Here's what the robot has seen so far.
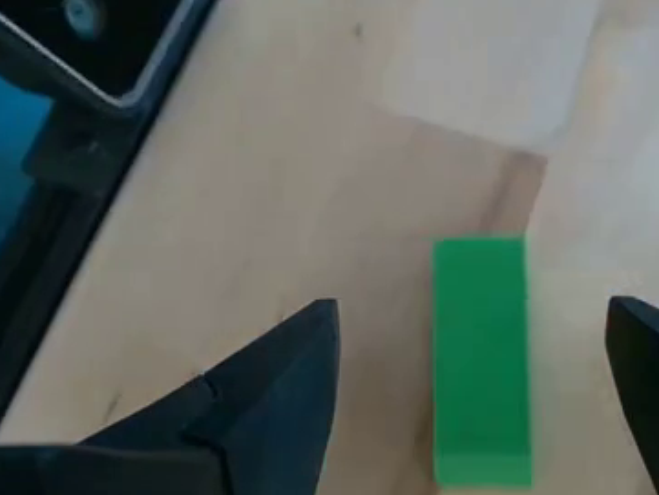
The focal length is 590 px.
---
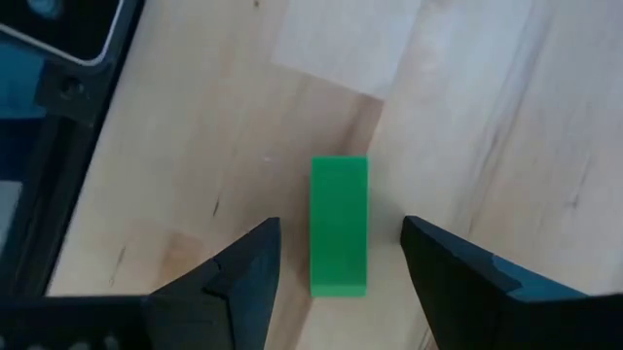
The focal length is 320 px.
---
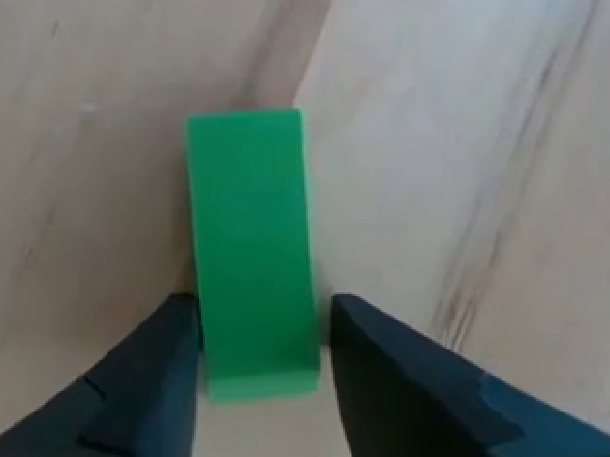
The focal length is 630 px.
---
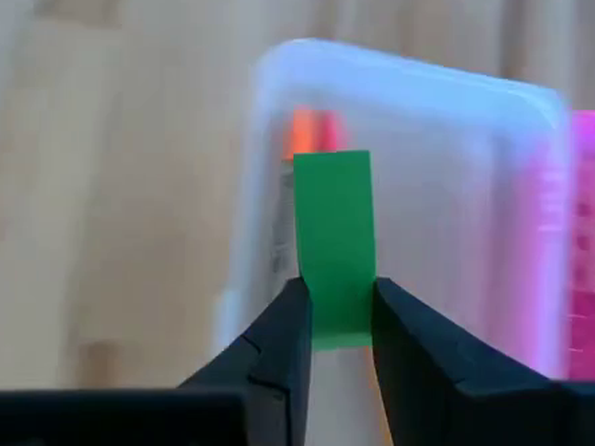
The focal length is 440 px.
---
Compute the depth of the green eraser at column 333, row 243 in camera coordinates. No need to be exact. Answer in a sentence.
From where the picture was taken, the green eraser at column 333, row 243 is about 0.10 m away.
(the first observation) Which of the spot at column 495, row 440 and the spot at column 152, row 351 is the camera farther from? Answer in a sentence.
Of the spot at column 495, row 440 and the spot at column 152, row 351, the more distant from the viewpoint is the spot at column 152, row 351.
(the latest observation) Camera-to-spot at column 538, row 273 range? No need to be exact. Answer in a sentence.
The spot at column 538, row 273 lies at roughly 0.22 m from the camera.
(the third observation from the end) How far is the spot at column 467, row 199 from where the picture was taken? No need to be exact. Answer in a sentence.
The spot at column 467, row 199 appears at a camera distance of 0.11 m.
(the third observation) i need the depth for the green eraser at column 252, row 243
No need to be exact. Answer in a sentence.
The green eraser at column 252, row 243 lies at roughly 0.08 m from the camera.
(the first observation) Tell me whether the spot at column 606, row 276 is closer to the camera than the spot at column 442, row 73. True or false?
True
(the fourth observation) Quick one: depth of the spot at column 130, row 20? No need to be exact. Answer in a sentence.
From the lens, the spot at column 130, row 20 is about 0.18 m away.
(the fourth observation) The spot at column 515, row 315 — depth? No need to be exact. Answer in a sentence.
The spot at column 515, row 315 has a depth from the camera of 0.21 m.
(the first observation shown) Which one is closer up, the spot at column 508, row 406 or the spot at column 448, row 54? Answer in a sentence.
Comparing the spot at column 508, row 406 with the spot at column 448, row 54, the nearer to the camera is the spot at column 508, row 406.
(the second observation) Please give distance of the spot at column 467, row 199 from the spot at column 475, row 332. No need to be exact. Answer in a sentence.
distance from the spot at column 467, row 199 to the spot at column 475, row 332 is roughly 0.05 m
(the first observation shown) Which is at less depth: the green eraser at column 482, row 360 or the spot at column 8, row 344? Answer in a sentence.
Measured from the camera, the closer of the green eraser at column 482, row 360 and the spot at column 8, row 344 is the green eraser at column 482, row 360.
